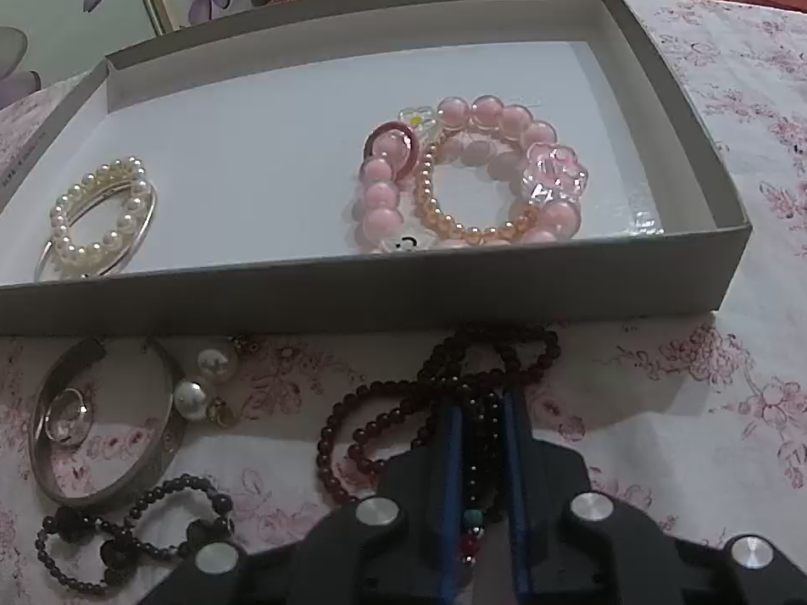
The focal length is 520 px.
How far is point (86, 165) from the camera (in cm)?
23.2
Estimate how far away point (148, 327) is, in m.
0.145
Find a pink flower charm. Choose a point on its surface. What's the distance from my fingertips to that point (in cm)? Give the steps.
Where the fingertips would meet: at (486, 426), depth ≈ 12.9 cm
Pink flower charm: at (553, 175), depth ≈ 16.8 cm
Ahead = object depth − fingertip depth = 16.8 − 12.9 = 3.9 cm
Right of the fingertips ≈ 2.2 cm
Down from the fingertips ≈ -7.2 cm
Distance = √(ahead² + right² + down²) = √(3.9² + 2.2² + (-7.2)²) = 8.5 cm
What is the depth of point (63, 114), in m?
0.230
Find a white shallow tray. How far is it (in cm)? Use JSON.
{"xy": [247, 119], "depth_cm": 23.3}
